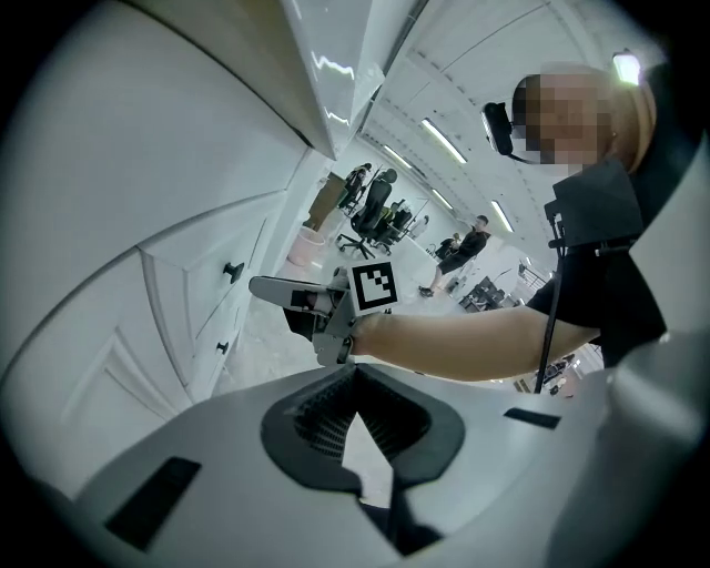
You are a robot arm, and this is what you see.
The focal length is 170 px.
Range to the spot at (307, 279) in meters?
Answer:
1.30
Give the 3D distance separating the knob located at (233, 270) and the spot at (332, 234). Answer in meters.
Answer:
2.50
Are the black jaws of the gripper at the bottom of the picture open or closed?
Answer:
Open
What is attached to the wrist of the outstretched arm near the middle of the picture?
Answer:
A black-and-white square marker
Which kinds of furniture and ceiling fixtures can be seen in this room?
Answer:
White cabinet with drawers, office chairs, desks, ceiling lights
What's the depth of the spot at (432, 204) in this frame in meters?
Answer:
5.47
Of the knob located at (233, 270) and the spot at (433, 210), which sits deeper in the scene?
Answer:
spot at (433, 210)
